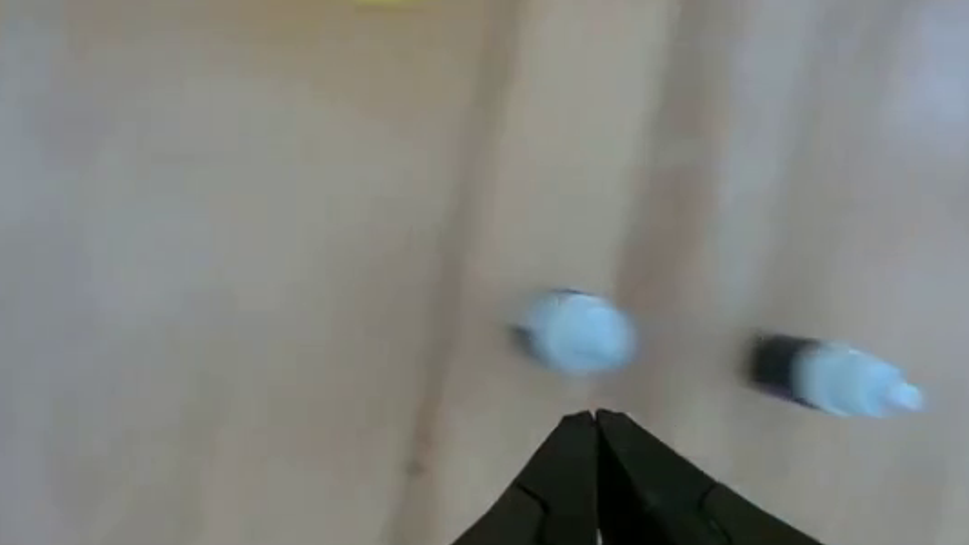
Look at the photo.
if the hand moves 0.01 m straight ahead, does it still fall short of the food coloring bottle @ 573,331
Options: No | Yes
Yes
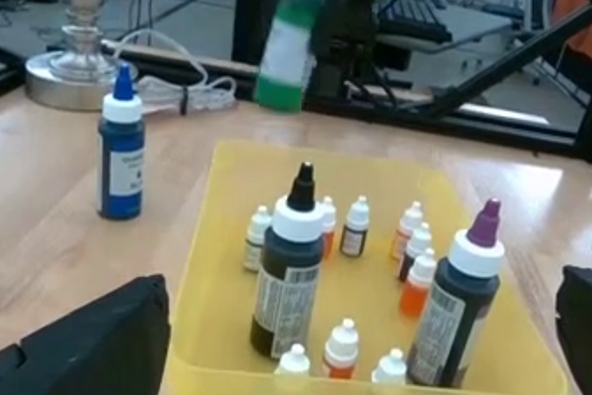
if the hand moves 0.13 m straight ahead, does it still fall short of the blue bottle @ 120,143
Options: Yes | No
Yes
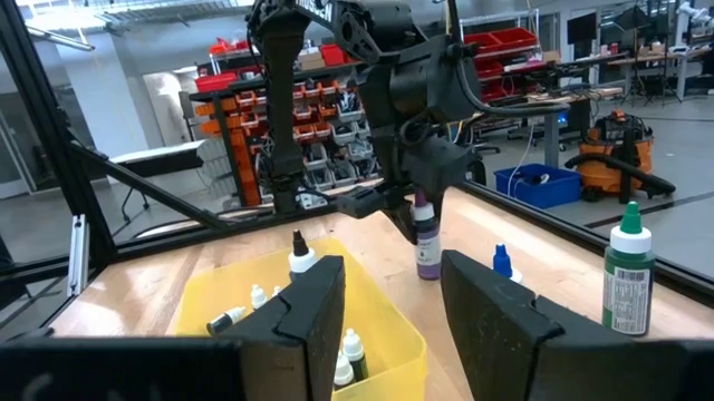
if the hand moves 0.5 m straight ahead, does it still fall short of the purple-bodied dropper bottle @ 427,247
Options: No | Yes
No
